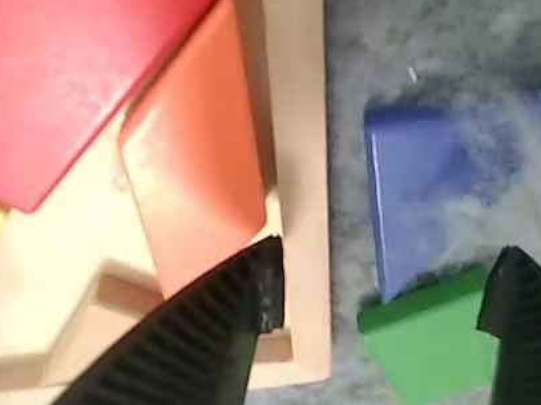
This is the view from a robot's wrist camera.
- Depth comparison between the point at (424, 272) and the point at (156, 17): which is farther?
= point at (424, 272)
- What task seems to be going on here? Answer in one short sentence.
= A gripper seems to be fitting coloured blocks into a wooden tray.
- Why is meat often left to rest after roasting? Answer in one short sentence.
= Resting helps the meat keep its juices when it is cut.
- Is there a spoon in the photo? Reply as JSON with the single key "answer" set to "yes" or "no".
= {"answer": "no"}
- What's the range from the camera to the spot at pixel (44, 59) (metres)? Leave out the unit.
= 0.106
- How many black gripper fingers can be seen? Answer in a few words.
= Two fingers
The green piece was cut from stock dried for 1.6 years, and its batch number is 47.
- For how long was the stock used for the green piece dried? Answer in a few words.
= 1.6 years
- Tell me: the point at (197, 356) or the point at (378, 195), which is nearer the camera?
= point at (197, 356)
